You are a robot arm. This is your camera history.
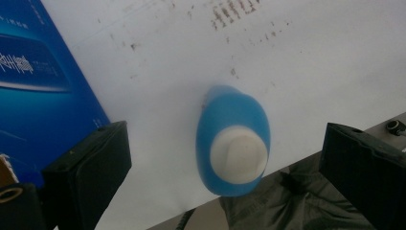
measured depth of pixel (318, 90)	29.6 cm
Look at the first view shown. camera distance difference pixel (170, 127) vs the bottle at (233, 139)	19.6 cm
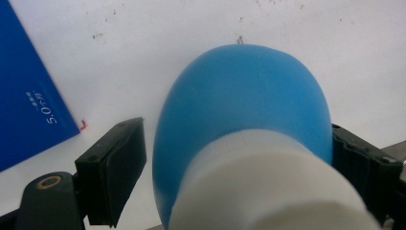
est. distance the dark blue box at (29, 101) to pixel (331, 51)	28.5 cm
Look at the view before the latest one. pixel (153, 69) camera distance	29.6 cm
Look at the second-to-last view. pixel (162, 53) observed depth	29.2 cm
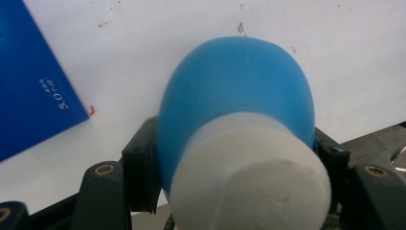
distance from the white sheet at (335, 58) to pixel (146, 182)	23.0 cm
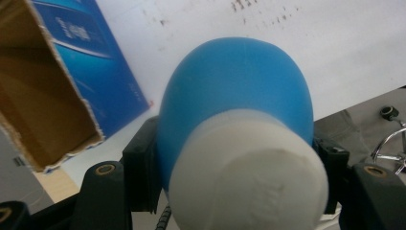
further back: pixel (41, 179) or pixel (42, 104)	pixel (41, 179)
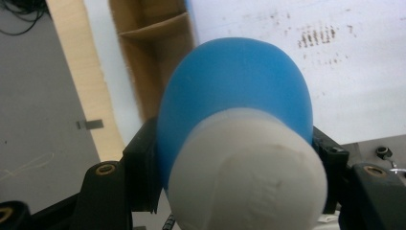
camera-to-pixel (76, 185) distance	130.8 cm
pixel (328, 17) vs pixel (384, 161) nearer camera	pixel (328, 17)
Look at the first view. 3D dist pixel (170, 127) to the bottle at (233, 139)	20.7 cm
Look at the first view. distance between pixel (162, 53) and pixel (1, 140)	19.7 cm
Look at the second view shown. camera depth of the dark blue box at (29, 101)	17.9 cm
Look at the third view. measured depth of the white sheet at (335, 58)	21.7 cm
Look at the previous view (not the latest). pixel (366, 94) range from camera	35.6 cm
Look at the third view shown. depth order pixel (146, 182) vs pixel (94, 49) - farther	pixel (94, 49)
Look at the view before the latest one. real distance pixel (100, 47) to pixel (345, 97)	39.8 cm
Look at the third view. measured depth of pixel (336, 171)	7.7 cm
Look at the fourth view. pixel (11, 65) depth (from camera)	25.1 cm
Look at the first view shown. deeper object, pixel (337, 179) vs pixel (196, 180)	pixel (196, 180)
